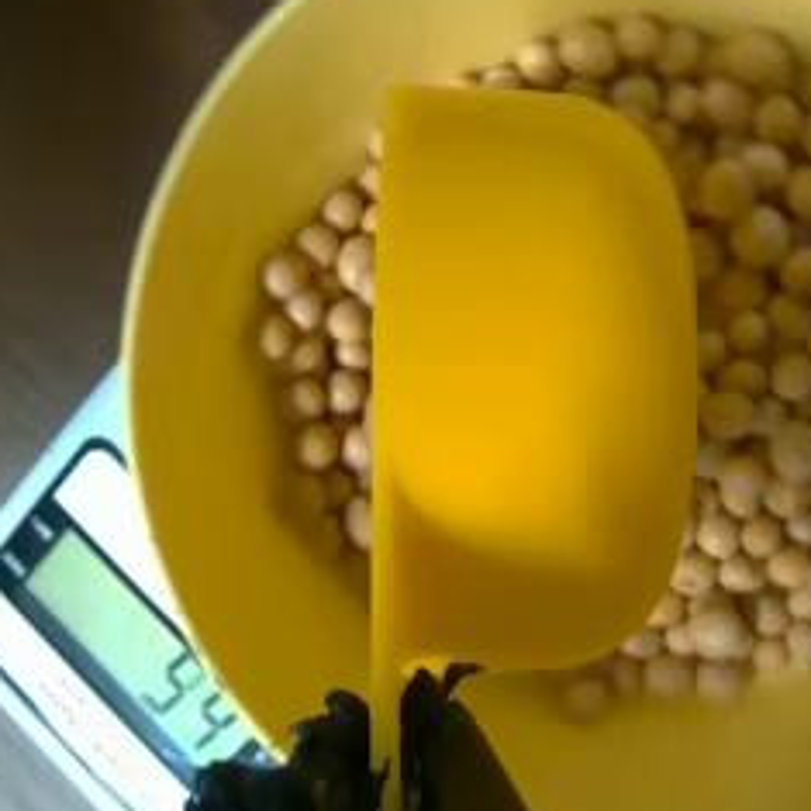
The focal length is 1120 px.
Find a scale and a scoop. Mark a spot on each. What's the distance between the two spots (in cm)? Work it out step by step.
Scale: pixel (56, 609), depth ≈ 21.4 cm
Scoop: pixel (529, 257), depth ≈ 9.9 cm
Gap in the image plane ≈ 9.0 cm
Depth gap = 21.4 - 9.9 = 11.5 cm
Total distance = sqrt(gap in the image plane^2 + depth gap^2) = sqrt(9.0^2 + 11.5^2) = 14.6 cm
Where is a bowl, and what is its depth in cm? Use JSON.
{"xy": [785, 805], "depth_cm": 13.7}
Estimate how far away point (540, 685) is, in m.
0.162
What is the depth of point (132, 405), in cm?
13.7
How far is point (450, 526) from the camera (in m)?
0.095
